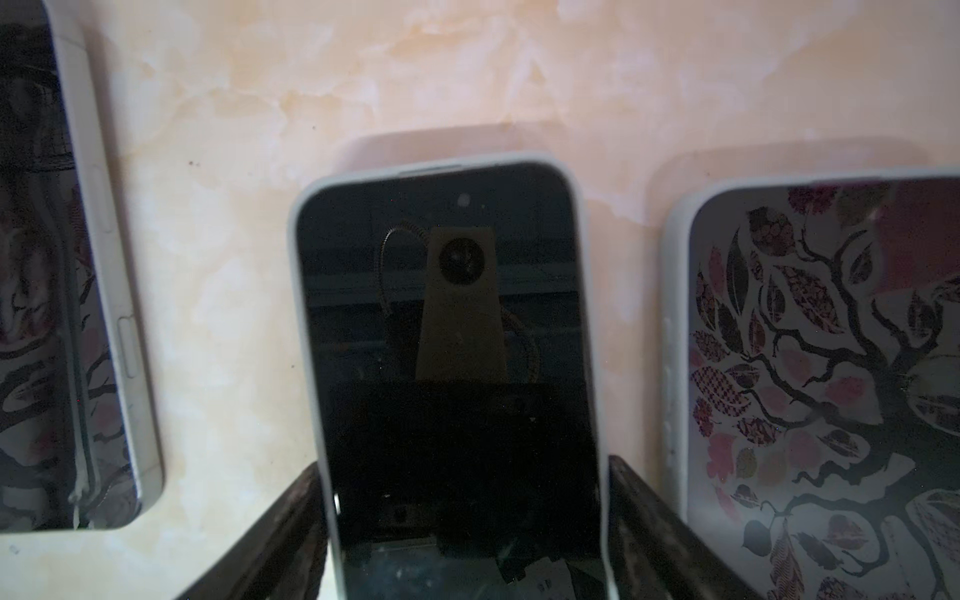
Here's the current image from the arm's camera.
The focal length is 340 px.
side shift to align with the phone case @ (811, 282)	Right 8.4 centimetres.
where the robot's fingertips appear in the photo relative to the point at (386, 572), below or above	Above.
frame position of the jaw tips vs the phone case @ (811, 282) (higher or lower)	Lower.
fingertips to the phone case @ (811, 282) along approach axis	1.0 centimetres.
